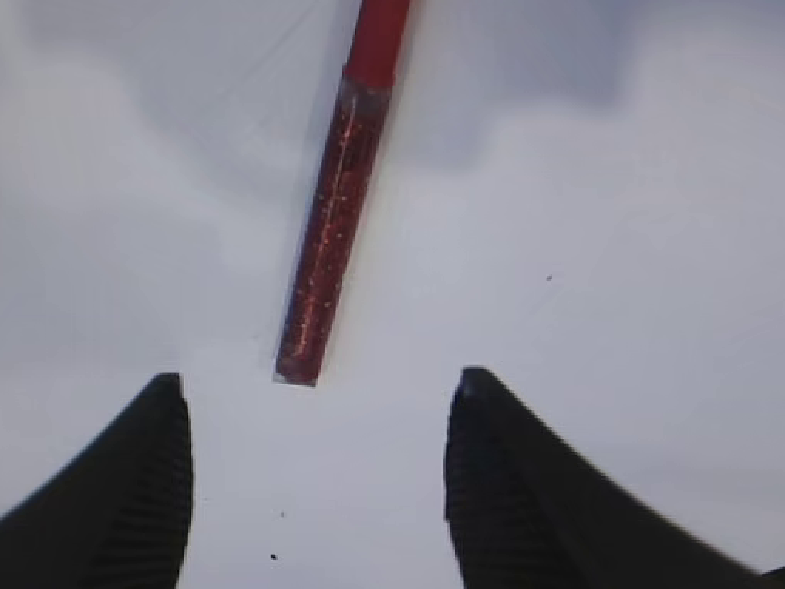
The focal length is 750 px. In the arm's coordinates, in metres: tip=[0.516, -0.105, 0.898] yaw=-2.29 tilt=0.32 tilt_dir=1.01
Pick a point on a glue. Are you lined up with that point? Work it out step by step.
Glue: at (341, 187)
Going straight down, the gripper lands at: (424, 159)
Error right in the image: about -0.021 m
Error up in the image: about -0.006 m
Image right, in the arm's axes = (cos(yaw), sin(yaw)) = (cos(-2.29), sin(-2.29)) = (-0.659, -0.752)
Image up, in the arm's axes = (-sin(yaw), cos(yaw)) = (0.752, -0.659)
Move = error right * image right + error up * image up = -0.021 * (-0.659, -0.752) + (-0.006) * (0.752, -0.659) = (0.009, 0.020) m
New position = tip + move = (0.516, -0.105) + (0.009, 0.020) = (0.525, -0.085) m
Distance to move = sqrt(0.009^2 + 0.020^2) = 0.022 m
Lined up (within 0.02 m)? 0.022 >= 0.02, so no
